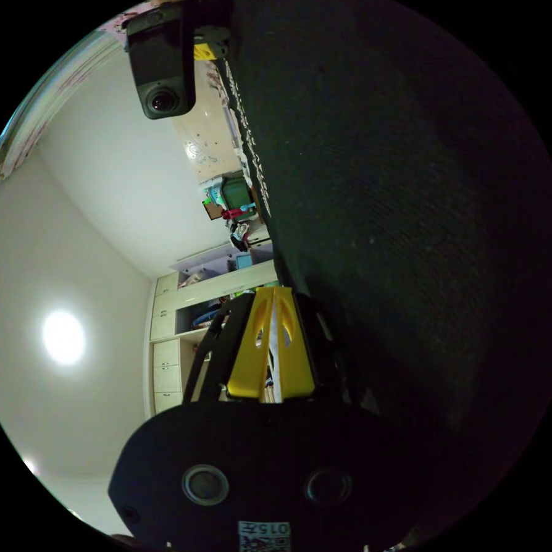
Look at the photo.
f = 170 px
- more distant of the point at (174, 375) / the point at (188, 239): the point at (188, 239)
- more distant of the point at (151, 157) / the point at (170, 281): the point at (170, 281)
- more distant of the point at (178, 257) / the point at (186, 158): the point at (178, 257)
